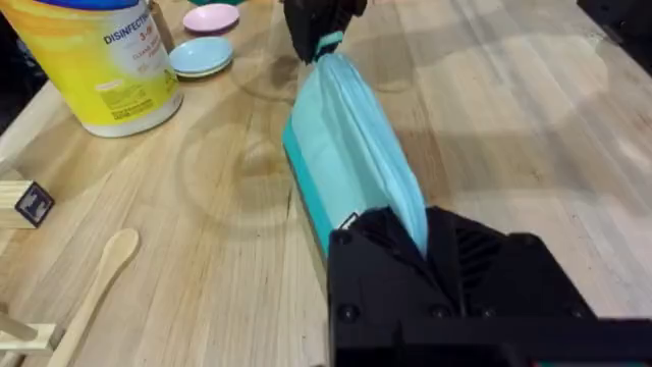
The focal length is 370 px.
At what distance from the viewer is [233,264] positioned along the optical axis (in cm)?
27.8

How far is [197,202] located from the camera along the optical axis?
31.9cm

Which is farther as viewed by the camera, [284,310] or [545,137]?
[545,137]

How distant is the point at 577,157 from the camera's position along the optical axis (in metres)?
0.33

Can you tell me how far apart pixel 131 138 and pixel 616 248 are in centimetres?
43.3

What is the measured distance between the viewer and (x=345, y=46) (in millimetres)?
473

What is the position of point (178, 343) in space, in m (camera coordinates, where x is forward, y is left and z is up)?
(0.242, 0.094, -0.102)

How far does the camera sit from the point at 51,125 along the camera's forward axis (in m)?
0.40

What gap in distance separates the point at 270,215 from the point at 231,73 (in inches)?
8.85

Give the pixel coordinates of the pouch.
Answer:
[350, 167]

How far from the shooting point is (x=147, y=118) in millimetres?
375

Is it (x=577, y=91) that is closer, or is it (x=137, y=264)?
(x=137, y=264)

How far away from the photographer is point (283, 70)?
446mm

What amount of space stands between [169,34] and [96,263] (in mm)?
330

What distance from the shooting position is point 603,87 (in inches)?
15.31

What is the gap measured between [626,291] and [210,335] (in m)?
0.28

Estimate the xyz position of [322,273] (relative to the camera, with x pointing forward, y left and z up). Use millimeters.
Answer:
(269, 0, -63)

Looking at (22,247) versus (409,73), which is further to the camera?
(409,73)
